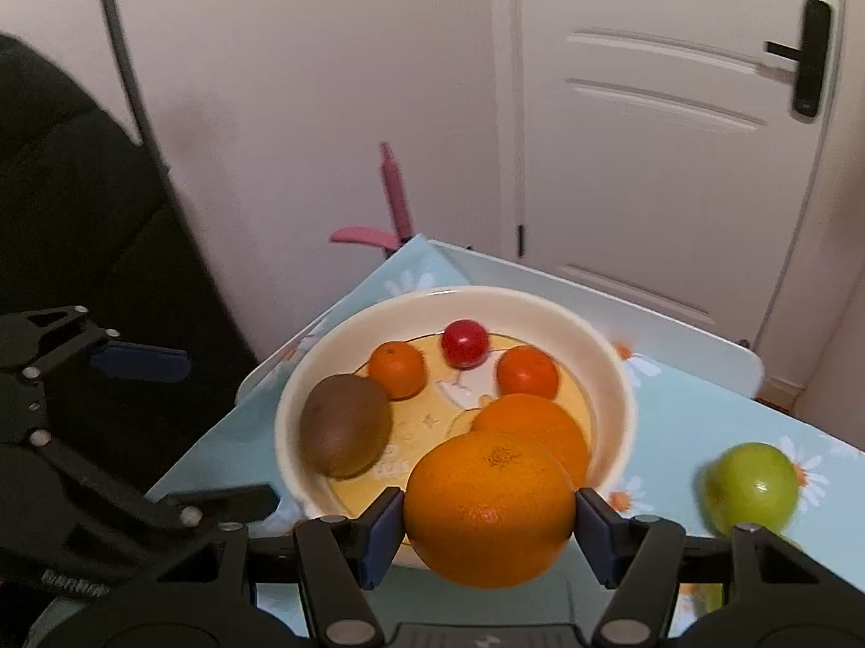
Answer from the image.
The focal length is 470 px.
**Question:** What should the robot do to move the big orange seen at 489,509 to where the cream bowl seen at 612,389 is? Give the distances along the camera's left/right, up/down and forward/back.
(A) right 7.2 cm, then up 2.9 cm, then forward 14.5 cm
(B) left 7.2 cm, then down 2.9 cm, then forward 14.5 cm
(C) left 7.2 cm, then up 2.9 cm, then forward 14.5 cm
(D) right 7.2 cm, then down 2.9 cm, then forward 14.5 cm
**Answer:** A

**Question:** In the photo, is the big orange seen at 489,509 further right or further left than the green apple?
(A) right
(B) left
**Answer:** B

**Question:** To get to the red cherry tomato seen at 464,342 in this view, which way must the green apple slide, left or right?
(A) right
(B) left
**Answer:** B

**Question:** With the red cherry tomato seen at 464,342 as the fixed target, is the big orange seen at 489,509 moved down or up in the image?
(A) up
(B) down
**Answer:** A

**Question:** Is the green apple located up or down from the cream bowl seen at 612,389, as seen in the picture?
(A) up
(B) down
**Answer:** B

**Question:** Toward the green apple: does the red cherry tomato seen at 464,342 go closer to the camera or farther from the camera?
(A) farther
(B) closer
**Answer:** B

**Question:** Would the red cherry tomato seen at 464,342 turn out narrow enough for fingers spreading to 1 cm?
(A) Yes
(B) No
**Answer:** B

